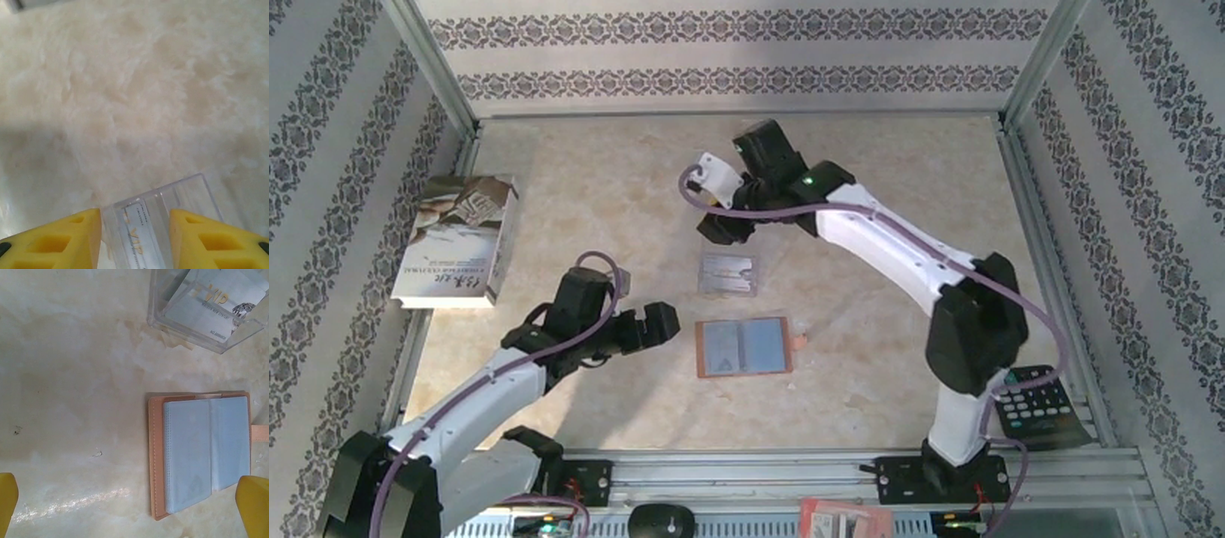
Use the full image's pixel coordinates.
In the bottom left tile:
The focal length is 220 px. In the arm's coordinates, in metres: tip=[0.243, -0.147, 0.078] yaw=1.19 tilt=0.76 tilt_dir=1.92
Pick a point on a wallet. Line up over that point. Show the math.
Wallet: at (203, 454)
Spot straight below the gripper: (68, 458)
Error right in the image: about 0.128 m
Error up in the image: about -0.009 m
Image right, in the arm's axes = (cos(yaw), sin(yaw)) = (cos(1.19), sin(1.19)) = (0.372, 0.928)
Image up, in the arm's axes = (-sin(yaw), cos(yaw)) = (-0.928, 0.372)
Move = error right * image right + error up * image up = 0.128 * (0.372, 0.928) + (-0.009) * (-0.928, 0.372) = (0.056, 0.115) m
Goal = tip + move = (0.243, -0.147) + (0.056, 0.115) = (0.299, -0.032) m
Distance to move = sqrt(0.056^2 + 0.115^2) = 0.128 m
Lined up before moving (within 0.02 m)? 0.128 >= 0.02, so no
